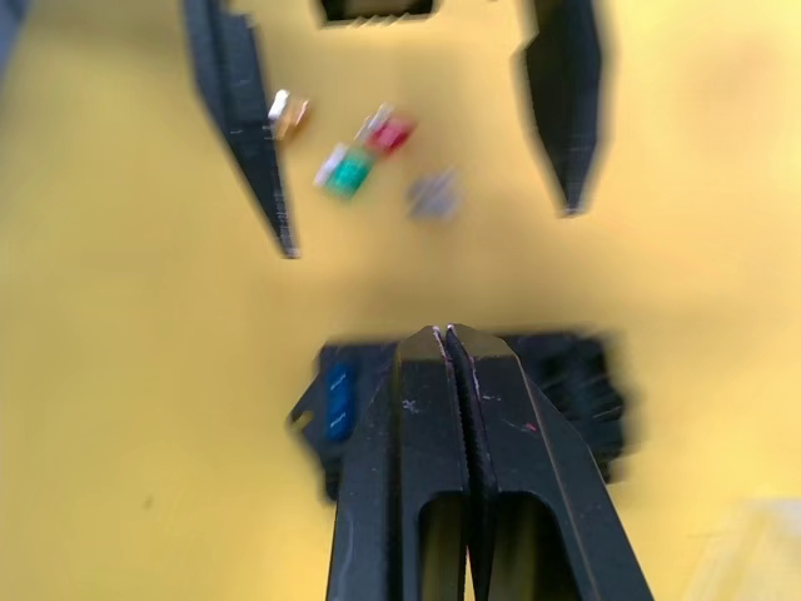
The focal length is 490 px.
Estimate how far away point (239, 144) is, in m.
0.111
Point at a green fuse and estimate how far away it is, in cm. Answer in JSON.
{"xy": [343, 174], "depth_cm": 19.9}
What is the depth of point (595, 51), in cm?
12.1
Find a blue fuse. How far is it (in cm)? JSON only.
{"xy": [341, 416], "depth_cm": 14.1}
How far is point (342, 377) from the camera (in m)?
0.146
